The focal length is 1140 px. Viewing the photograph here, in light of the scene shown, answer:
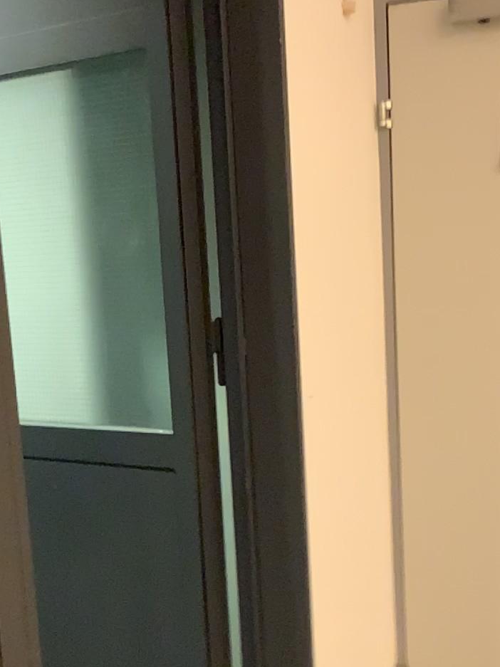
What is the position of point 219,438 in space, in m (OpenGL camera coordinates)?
(-0.07, -0.23, -2.46)

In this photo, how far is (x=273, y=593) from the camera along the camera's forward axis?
2438 millimetres

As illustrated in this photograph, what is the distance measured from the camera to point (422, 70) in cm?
292

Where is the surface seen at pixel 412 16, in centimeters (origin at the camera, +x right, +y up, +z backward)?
(40, 77, -291)

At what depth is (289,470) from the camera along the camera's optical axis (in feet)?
7.97

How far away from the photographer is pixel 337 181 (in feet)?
9.00

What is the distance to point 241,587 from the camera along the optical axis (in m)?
2.45

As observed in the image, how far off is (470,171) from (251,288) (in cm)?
80

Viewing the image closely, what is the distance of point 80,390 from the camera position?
2659 mm

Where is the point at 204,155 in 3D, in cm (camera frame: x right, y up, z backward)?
(-9, 36, -240)

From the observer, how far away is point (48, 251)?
8.82 feet

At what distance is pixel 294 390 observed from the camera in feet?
7.97

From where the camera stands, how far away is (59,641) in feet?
8.97
